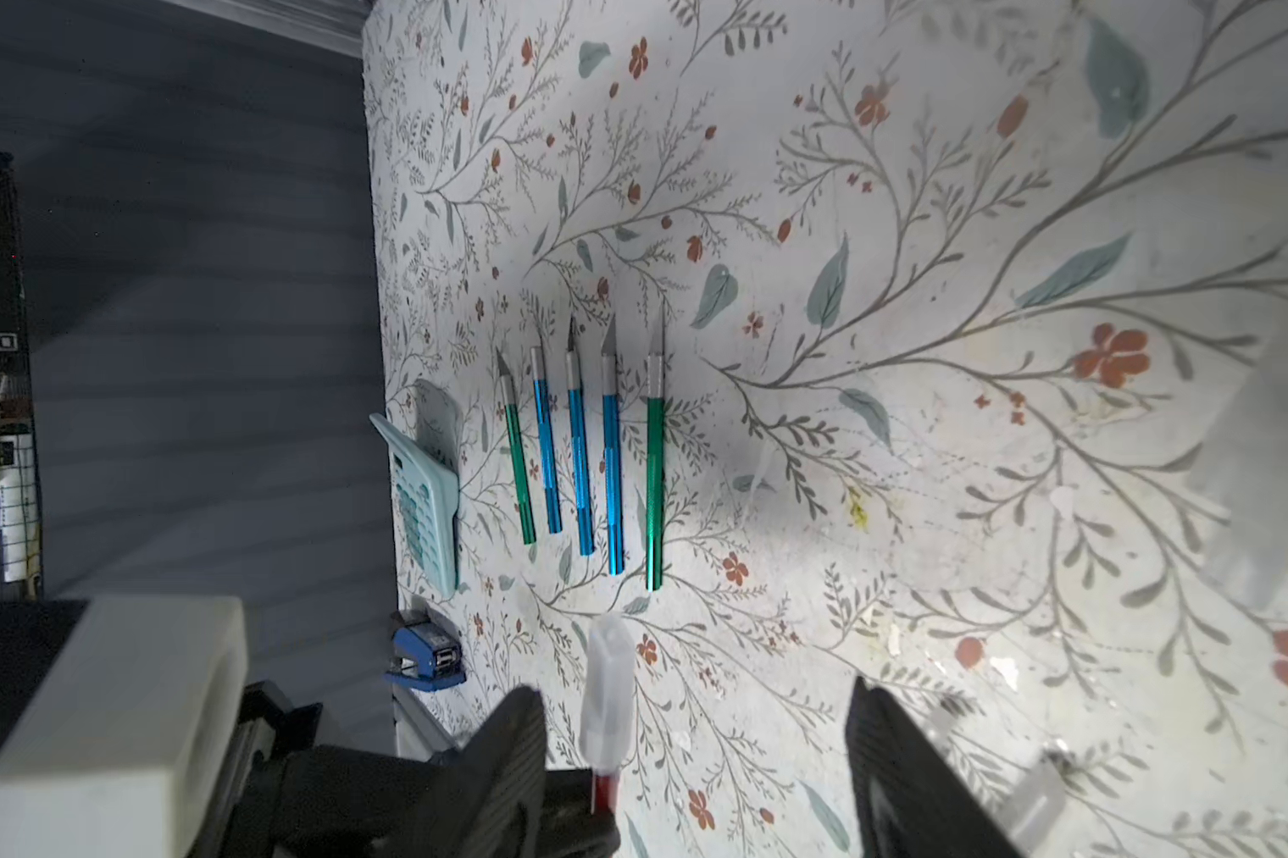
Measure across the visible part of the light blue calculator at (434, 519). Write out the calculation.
Real size ≈ 13.7 cm
Opposite edges: (410, 436), (455, 591)
Size in the image = √((455 - 410)² + (591 - 436)²) = 161 px
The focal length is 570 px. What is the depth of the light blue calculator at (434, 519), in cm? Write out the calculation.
Distance = focal length × real size / size in the image = 570 × 13.7 / 161 = 48.5 cm
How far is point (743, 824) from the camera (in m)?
0.261
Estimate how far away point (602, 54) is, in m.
0.307
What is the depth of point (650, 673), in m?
0.307
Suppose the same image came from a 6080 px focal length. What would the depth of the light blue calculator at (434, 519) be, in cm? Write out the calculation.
Distance = focal length × real size / size in the image = 6080 × 13.7 / 161 = 517.4 cm
